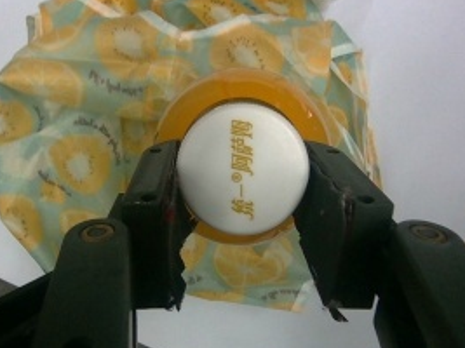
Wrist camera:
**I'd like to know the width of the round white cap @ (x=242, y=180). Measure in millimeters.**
32mm

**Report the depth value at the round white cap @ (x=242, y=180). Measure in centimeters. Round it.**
9cm

